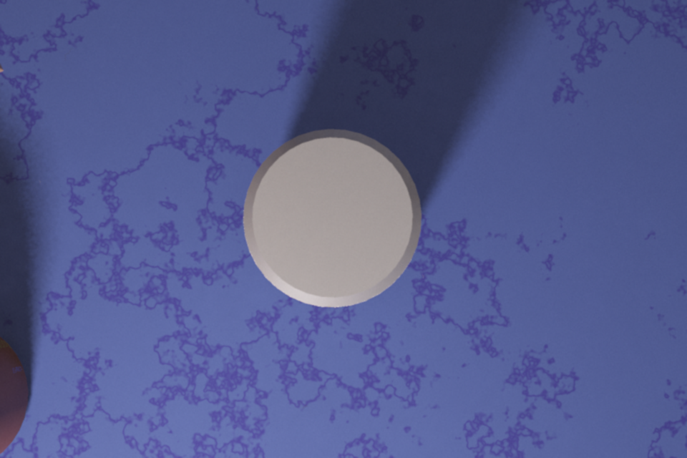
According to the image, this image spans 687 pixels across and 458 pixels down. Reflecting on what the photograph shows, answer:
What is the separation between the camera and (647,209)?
1.853 feet

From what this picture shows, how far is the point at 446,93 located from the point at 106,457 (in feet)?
0.833

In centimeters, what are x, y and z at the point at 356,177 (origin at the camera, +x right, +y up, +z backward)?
(0.5, 2.1, -45.3)

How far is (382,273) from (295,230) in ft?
0.132

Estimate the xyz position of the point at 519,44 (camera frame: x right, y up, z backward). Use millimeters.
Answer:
(91, 95, -567)

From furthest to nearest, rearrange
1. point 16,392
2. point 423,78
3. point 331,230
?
1. point 423,78
2. point 16,392
3. point 331,230

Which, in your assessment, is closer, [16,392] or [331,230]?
[331,230]

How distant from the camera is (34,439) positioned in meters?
0.556

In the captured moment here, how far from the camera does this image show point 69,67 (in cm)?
56.4

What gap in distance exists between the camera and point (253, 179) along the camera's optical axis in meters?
0.456

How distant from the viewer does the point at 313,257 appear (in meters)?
0.452

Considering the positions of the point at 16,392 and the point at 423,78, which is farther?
the point at 423,78

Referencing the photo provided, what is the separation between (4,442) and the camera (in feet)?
1.744

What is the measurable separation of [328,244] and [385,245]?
2.3 cm

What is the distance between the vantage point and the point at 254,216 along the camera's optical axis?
45.2 cm

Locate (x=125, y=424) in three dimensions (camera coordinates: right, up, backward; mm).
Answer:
(-110, -99, -557)

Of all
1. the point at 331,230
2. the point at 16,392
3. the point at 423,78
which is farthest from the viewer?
the point at 423,78

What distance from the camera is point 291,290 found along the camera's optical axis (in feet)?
1.485

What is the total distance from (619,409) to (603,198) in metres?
0.108

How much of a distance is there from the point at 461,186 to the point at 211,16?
0.511ft

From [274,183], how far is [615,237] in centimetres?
20.3

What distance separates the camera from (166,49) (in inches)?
22.24
